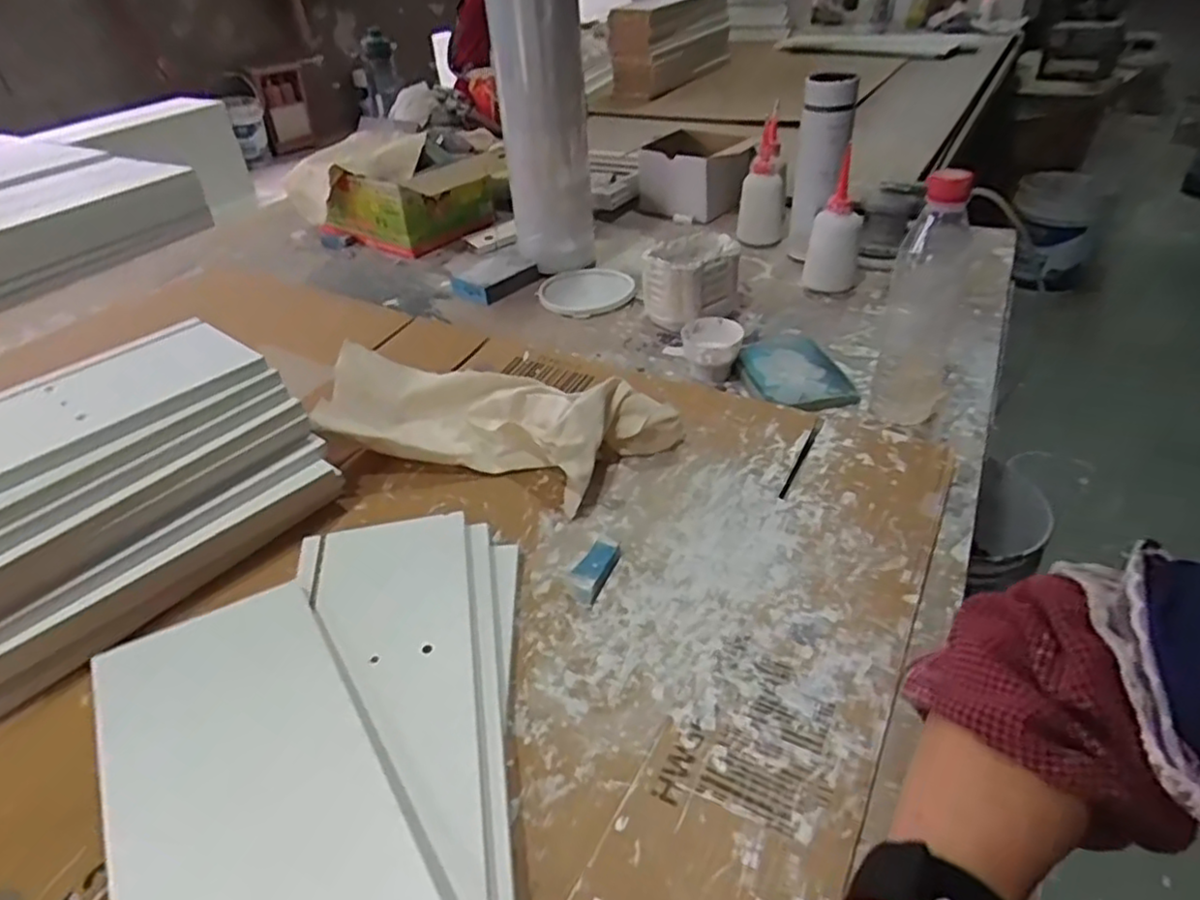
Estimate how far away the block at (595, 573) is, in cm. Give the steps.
Edges: (609, 542), (577, 599)
Physical span: about 4.9 cm
Span in the image = sqrt((609 - 577)^2 + (599 - 542)^2) = 65 px
Focal length: about 690 px
Depth = focal length * physical span / span in the image = 690 * 4.9 / 65 = 52.0 cm
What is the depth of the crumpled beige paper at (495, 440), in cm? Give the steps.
Edges: (349, 341), (668, 450)
Physical span: about 30.8 cm
Span in the image = sqrt((668 - 349)^2 + (450 - 341)^2) = 337 px
Depth = focal length * physical span / span in the image = 690 * 30.8 / 337 = 63.1 cm
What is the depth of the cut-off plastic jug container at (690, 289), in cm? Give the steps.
Edges: (679, 235), (679, 332)
Physical span: about 11.7 cm
Span in the image = 332 - 235 = 97 px
Depth = focal length * physical span / span in the image = 690 * 11.7 / 97 = 83.2 cm
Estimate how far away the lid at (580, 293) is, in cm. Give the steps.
Edges: (539, 301), (636, 285)
Physical span: about 13.2 cm
Span in the image = sqrt((636 - 539)^2 + (301 - 285)^2) = 98 px
Depth = focal length * physical span / span in the image = 690 * 13.2 / 98 = 92.9 cm
